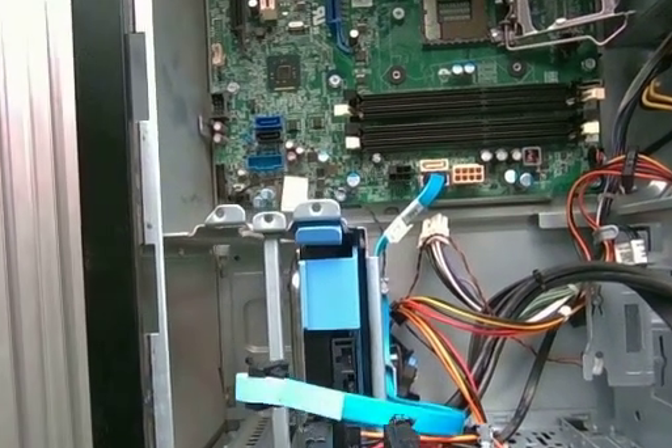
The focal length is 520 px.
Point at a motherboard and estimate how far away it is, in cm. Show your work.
Pixel: (368, 70)
Endpoints: (211, 70), (598, 65)
Size in the image = √((598 − 211)² + (70 − 65)²) = 387 px
Actual size ≈ 25.0 cm
Distance = focal length × actual size / size in the image = 520 × 25.0 / 387 = 33.6 cm
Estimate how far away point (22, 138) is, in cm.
37.3
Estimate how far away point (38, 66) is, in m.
0.372
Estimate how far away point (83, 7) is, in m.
0.184
